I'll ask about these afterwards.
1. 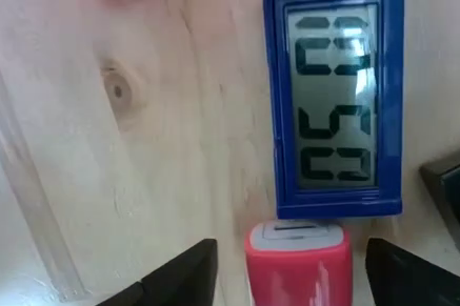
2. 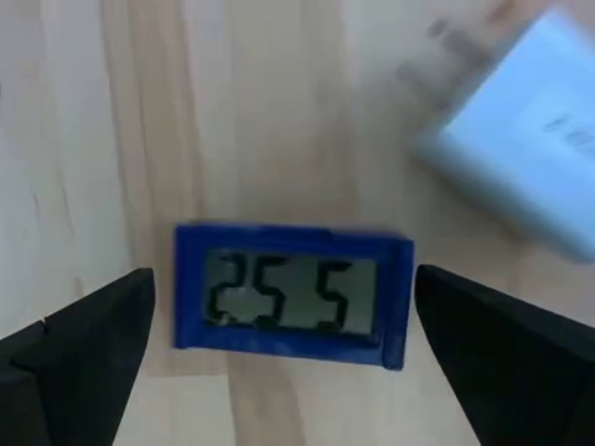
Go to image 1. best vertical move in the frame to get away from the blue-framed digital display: down
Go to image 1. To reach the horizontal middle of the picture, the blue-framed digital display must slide left.
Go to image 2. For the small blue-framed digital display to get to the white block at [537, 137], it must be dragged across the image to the right.
